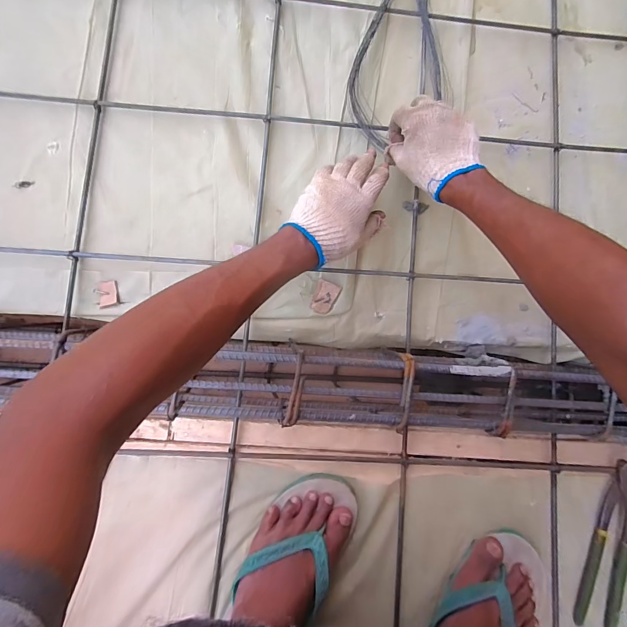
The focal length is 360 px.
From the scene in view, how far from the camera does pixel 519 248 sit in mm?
309

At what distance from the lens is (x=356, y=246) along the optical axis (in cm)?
44.0

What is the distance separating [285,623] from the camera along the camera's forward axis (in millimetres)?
464

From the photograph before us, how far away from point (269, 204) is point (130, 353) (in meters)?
0.341

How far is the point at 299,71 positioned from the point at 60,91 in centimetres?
35.6

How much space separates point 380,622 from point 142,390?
0.483 m

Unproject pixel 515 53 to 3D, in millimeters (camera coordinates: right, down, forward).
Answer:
(323, -419, 514)

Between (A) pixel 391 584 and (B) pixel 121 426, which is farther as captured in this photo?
(A) pixel 391 584

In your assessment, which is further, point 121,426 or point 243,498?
point 243,498

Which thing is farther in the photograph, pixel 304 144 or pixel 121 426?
pixel 304 144

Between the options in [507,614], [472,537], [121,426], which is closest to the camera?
[121,426]

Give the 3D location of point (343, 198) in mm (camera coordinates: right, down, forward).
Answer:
(37, -143, 418)

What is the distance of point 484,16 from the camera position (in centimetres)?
51.1

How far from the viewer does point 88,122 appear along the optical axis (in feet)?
1.663

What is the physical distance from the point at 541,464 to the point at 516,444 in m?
0.039

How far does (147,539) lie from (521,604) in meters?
0.487

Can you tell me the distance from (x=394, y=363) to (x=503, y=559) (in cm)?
30.1

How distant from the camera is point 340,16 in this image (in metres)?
0.510

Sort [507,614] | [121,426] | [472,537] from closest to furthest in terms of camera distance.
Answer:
[121,426] → [507,614] → [472,537]

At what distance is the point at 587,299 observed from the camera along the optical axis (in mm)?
254

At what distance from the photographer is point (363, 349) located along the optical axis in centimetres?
55.4

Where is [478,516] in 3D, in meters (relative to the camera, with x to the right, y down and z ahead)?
(0.233, 0.279, 0.531)

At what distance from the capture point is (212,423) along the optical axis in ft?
1.732
